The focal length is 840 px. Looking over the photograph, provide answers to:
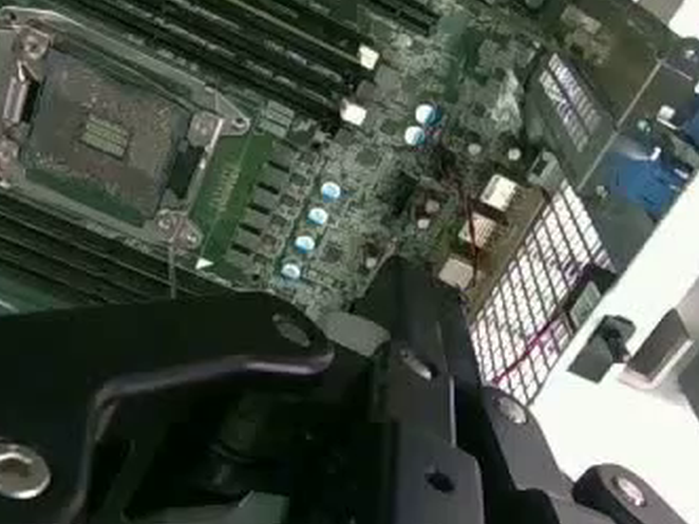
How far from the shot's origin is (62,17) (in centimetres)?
32.9

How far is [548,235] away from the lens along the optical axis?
0.978 feet

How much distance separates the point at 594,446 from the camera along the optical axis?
0.432 meters

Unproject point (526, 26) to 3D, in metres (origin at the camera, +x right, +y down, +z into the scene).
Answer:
(0.067, -0.088, 0.324)

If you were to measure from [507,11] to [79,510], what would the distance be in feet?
0.949

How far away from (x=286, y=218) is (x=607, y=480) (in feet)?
0.859

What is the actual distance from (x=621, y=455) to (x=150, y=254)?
10.30 inches

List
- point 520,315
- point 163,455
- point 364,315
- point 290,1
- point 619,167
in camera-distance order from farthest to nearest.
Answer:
point 290,1 > point 520,315 > point 619,167 > point 364,315 > point 163,455

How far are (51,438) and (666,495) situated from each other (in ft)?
1.426

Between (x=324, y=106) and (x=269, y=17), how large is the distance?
3.8cm

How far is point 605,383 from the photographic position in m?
0.216

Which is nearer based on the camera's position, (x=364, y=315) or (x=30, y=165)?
(x=364, y=315)

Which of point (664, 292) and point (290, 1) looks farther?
point (290, 1)

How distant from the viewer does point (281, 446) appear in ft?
0.353

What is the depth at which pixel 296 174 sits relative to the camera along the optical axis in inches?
13.90

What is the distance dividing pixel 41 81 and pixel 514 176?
19.1 centimetres

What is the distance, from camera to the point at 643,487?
0.380ft

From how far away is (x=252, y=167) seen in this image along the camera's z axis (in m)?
0.353

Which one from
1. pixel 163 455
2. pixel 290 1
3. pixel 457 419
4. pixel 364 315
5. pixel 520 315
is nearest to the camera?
pixel 163 455

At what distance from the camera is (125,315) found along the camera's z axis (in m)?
0.098

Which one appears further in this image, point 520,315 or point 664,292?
point 520,315

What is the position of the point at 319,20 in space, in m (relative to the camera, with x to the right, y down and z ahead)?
(-0.011, -0.090, 0.325)

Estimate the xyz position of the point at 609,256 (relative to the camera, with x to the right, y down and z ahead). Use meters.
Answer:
(0.069, -0.001, 0.224)
